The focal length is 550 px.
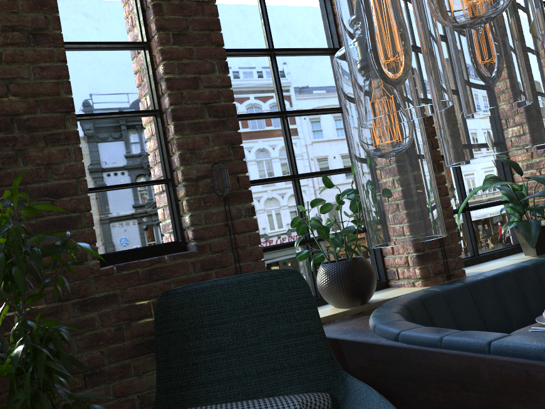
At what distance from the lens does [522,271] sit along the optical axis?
3.07 metres

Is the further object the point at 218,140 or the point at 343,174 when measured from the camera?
the point at 343,174

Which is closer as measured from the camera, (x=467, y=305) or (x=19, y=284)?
(x=19, y=284)

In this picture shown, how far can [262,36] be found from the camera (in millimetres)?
2966

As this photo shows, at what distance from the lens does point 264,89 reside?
292 centimetres

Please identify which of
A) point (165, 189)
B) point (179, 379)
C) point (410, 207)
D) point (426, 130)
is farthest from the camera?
point (426, 130)

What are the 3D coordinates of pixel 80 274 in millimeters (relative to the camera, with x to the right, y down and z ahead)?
(-718, 264, 2005)

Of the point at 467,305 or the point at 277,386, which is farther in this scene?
the point at 467,305

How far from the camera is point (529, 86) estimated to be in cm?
36

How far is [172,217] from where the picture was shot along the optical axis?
239 cm

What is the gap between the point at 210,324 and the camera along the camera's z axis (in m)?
2.02

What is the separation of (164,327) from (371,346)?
0.75m

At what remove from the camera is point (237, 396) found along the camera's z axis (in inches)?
76.9

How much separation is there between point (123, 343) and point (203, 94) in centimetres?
110

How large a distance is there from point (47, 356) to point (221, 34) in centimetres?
162

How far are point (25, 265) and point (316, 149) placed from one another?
6.04ft

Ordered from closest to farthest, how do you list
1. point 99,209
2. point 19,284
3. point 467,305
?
1. point 19,284
2. point 99,209
3. point 467,305

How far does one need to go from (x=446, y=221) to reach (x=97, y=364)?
1.98 m

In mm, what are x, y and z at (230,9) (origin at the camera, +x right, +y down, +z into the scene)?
(-221, -1022, 2880)

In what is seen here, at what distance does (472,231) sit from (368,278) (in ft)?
4.00

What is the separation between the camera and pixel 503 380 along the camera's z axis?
1.60 meters

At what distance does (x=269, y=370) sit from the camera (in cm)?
199

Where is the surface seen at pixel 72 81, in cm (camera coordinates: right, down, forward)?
(-83, -52, 223)
